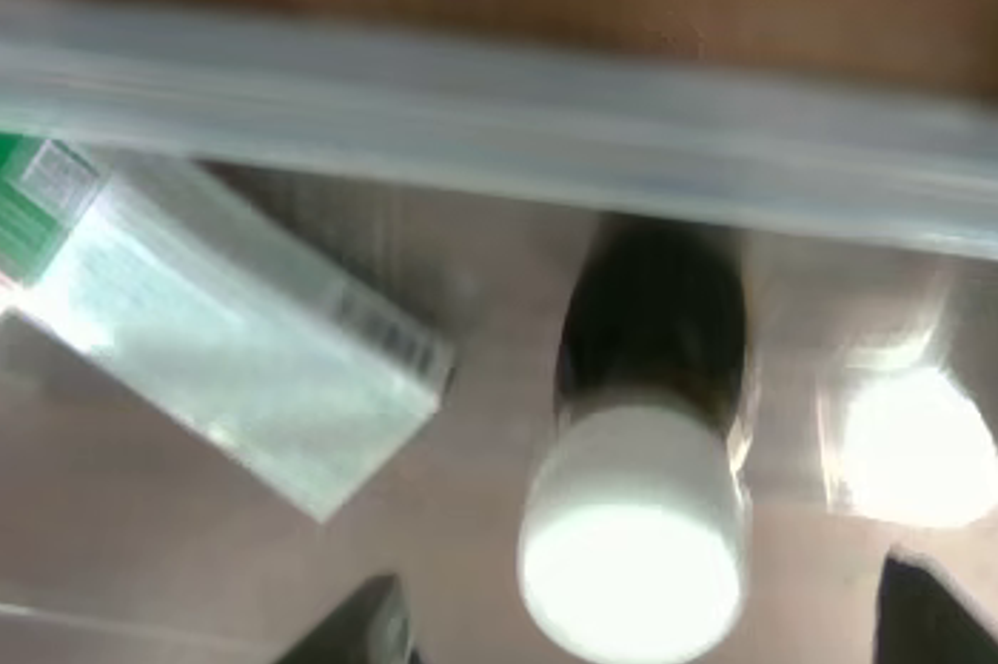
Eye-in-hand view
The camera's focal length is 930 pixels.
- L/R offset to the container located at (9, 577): left: 7.5 inches
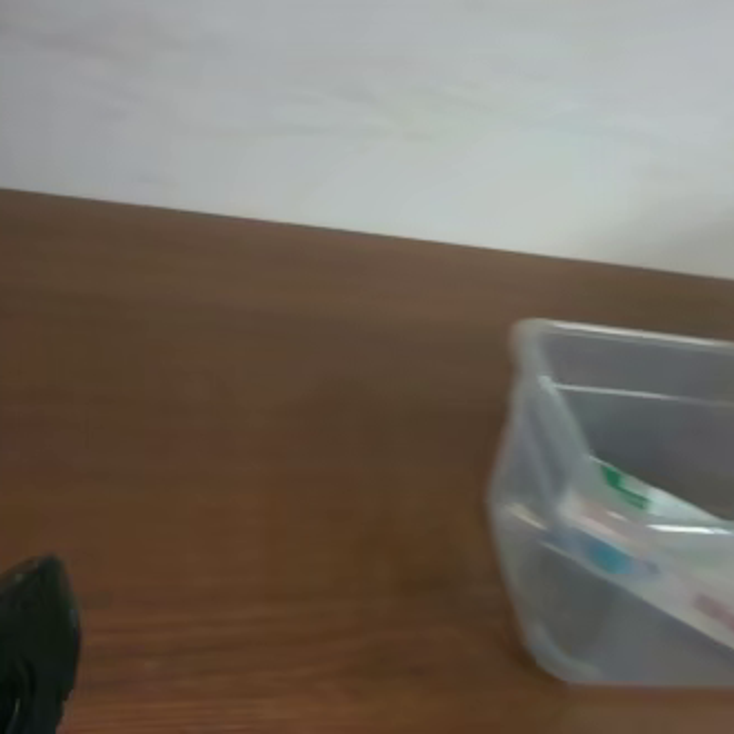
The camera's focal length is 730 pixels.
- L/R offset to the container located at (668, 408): right: 4.7 inches
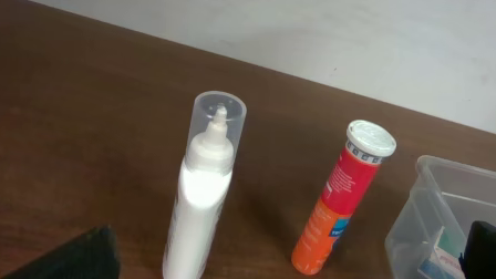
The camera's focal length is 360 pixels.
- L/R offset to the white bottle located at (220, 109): left: 1.6 inches
